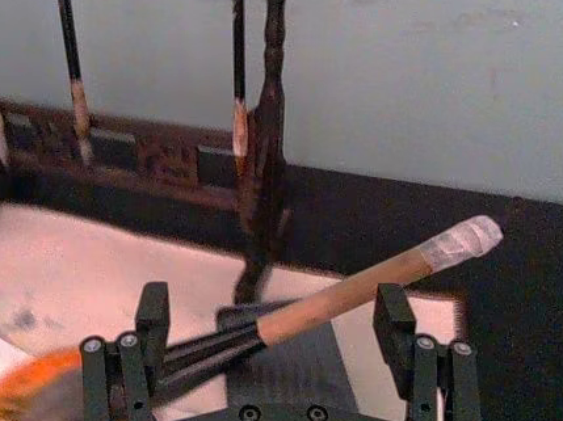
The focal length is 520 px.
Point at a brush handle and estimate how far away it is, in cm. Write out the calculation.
Position in the image: (475, 236)
Endpoints: (262, 338), (498, 226)
Size in the image = √((498 − 262)² + (338 − 226)²) = 261 px
Real size ≈ 11.6 cm
Distance from the camera = focal length × real size / size in the image = 520 × 11.6 / 261 = 23.1 cm
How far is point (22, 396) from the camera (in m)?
0.269
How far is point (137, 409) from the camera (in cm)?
11.7
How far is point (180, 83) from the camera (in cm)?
53.5
